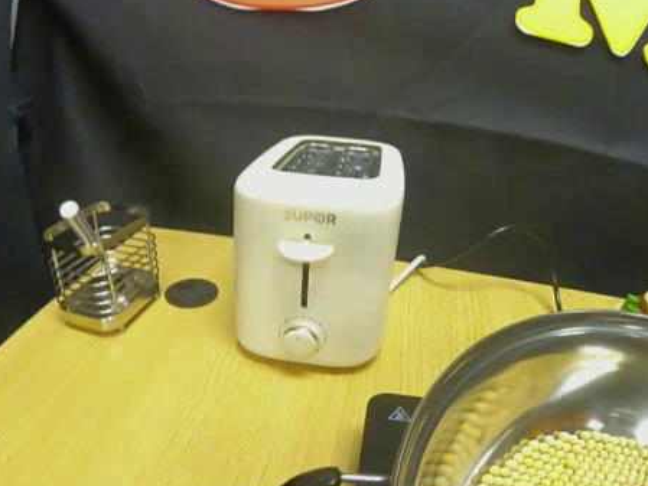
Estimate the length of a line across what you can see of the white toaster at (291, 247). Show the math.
Actual size: about 11.3 cm
Endpoints: (234, 242), (395, 258)
Apparent size = sqrt((395 - 234)^2 + (258 - 242)^2) = 162 px
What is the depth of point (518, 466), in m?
0.20
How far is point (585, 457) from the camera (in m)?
0.21
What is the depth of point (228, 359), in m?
0.36
